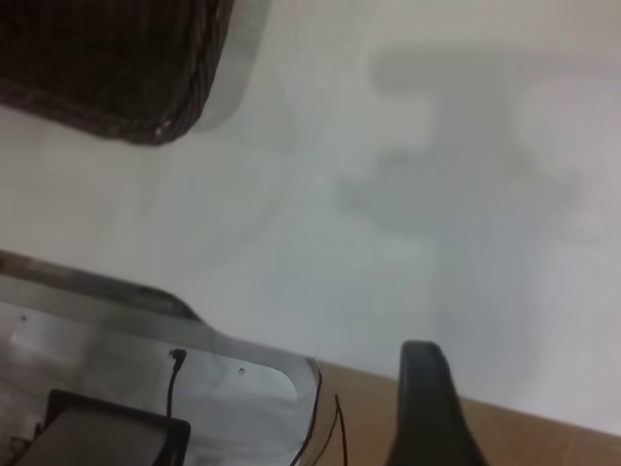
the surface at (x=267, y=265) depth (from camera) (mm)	435
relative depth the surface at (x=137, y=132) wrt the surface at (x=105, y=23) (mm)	-61
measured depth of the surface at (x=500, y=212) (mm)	412
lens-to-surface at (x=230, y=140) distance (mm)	415
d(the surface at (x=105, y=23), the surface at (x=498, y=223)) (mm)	294
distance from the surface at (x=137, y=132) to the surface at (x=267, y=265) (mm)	152
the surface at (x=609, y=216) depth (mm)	408
